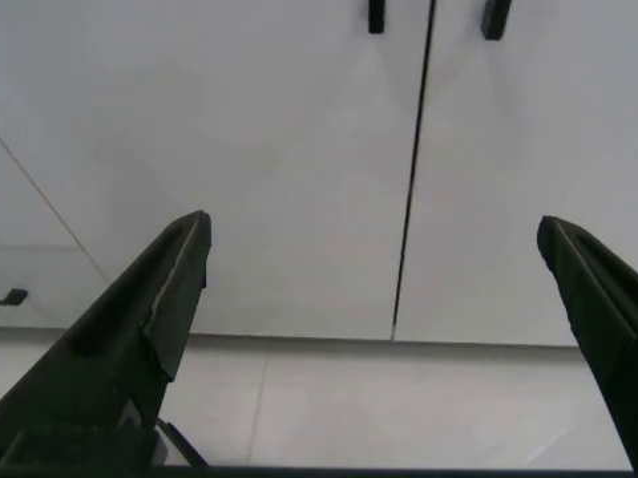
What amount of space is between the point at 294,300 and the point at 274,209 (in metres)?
0.173

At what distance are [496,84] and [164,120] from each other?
0.280 meters

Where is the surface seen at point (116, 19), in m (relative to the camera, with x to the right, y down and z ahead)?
(-0.146, -0.160, 0.323)

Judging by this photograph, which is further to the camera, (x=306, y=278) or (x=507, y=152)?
(x=306, y=278)

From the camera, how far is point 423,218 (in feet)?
1.471

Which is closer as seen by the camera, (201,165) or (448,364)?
(201,165)

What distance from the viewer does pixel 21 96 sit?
1.255 feet

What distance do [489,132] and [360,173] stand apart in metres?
0.120

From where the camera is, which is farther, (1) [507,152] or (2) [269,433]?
(2) [269,433]

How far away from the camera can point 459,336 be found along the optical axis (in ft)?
2.010

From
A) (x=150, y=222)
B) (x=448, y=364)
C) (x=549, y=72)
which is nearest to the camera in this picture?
(x=549, y=72)

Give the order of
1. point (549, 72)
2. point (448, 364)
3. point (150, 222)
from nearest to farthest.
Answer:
point (549, 72), point (150, 222), point (448, 364)

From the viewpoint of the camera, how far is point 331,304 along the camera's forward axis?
23.04 inches

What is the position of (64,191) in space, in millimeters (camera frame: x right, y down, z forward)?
(-266, -49, 471)

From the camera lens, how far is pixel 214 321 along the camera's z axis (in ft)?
2.150

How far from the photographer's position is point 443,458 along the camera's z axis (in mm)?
622

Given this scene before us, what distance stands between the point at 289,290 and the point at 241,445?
277 millimetres

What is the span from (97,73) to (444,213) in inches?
13.18

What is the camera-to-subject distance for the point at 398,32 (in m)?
0.310

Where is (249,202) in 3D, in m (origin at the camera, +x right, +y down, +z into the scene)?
(-0.072, -0.038, 0.457)

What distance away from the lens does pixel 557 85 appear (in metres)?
0.325

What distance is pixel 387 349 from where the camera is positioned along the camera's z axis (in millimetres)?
726

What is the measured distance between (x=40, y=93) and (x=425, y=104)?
1.059ft
